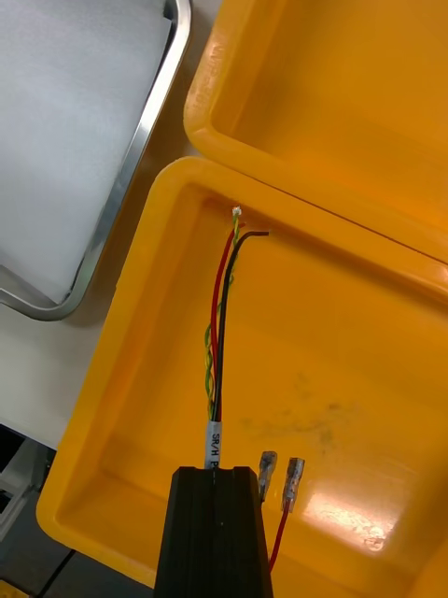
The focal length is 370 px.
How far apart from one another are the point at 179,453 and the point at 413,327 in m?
0.221

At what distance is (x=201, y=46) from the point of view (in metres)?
0.257

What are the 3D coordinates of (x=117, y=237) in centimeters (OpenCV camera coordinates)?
(-7.9, -4.9, 29.6)

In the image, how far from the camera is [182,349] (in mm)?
305

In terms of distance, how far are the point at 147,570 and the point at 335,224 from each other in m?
0.286

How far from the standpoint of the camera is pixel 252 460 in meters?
0.319

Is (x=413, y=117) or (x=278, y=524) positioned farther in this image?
(x=278, y=524)

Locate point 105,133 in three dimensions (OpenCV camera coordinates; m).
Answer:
(-0.081, -0.122, 0.270)

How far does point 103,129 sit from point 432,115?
230 mm

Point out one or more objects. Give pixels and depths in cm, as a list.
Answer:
- tray (131, 160): 25.2 cm

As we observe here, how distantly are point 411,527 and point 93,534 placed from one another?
0.265 meters

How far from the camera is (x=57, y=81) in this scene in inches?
10.55

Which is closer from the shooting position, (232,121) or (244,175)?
(244,175)

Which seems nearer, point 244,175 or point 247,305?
point 244,175

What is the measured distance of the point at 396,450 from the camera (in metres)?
0.300

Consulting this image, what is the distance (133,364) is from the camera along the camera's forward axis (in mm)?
309

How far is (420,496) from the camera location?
306 millimetres

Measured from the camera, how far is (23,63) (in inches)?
10.59
